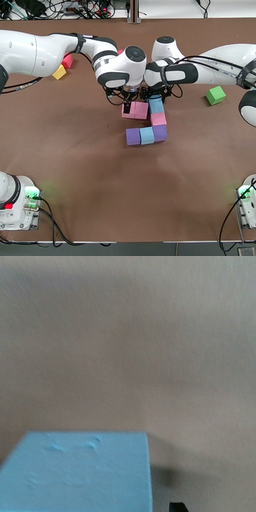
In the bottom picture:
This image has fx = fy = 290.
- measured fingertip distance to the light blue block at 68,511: 7.2 cm.
